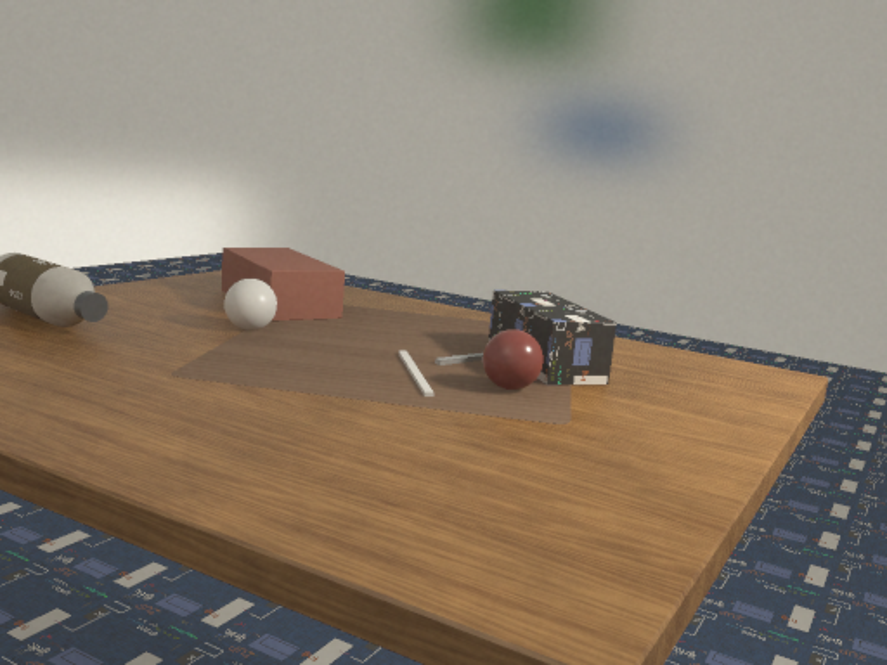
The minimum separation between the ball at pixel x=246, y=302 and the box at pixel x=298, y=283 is 2.3 centimetres.
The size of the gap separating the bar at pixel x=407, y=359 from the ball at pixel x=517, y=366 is 5.5 centimetres.
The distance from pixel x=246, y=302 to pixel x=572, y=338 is 35.0 centimetres.
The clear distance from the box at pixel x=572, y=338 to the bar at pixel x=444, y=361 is 1.5 centimetres.
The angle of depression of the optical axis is 13°.
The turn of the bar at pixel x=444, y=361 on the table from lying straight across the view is 39°.
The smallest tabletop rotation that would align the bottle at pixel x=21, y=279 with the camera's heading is 52°.
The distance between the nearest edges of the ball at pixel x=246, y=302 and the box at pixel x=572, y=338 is 23.9 centimetres.
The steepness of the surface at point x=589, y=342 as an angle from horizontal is 90°.
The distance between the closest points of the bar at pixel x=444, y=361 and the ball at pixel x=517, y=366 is 6.7 centimetres.
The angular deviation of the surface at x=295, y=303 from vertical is 0°.
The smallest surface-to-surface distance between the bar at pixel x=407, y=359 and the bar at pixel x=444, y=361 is 2.5 centimetres.
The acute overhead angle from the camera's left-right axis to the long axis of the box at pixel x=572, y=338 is 71°.
